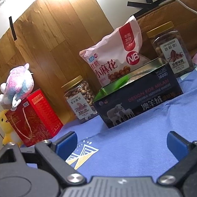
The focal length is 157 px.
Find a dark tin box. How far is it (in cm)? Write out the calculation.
Pixel: (140, 102)
Endpoints: (97, 111), (173, 74)
Span in pixels = sqrt((173 - 97)^2 + (111 - 74)^2) = 85 px
Actual span: about 20.1 cm
Distance from the camera = focal length * actual span / span in pixels = 157 * 20.1 / 85 = 37.1 cm
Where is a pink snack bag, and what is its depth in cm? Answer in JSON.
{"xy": [115, 60], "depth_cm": 49.5}
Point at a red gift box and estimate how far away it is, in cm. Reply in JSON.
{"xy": [35, 117], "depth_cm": 55.3}
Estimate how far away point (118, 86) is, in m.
0.487
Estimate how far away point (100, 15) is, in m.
0.517
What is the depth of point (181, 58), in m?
0.434
